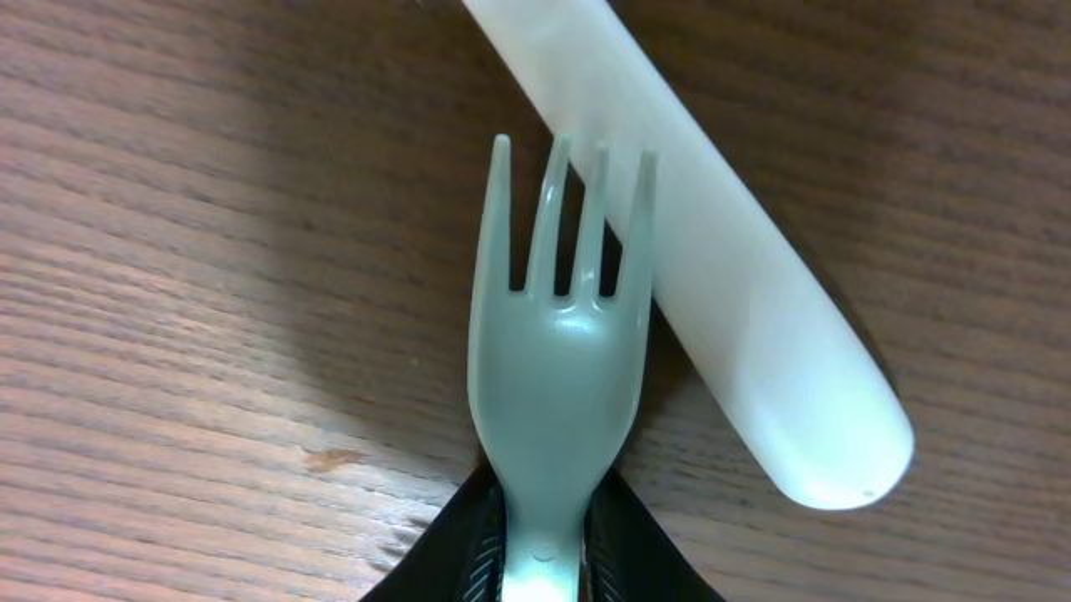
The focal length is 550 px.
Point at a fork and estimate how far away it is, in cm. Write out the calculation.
Position in the image: (556, 345)
Edges: (469, 363), (641, 379)
Size in pixels = sqrt((641 - 469)^2 + (379 - 363)^2) = 173 px
Real size ≈ 2.6 cm
Distance from the camera = focal length * real size / size in pixels = 550 * 2.6 / 173 = 8.3 cm
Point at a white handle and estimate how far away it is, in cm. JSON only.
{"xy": [790, 373], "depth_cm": 8.0}
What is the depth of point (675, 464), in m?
0.094
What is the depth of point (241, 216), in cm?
7.7
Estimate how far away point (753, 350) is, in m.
0.079
